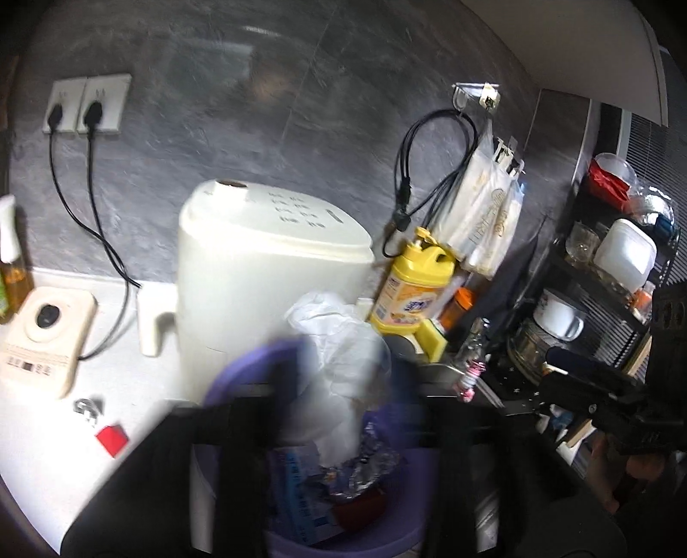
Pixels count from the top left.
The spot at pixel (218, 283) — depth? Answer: 0.194 m
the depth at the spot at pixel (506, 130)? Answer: 0.487 m
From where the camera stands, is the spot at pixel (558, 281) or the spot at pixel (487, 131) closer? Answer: the spot at pixel (487, 131)
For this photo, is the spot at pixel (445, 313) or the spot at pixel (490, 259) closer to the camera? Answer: the spot at pixel (490, 259)
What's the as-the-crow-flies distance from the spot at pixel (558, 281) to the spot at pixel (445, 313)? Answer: 0.333 m
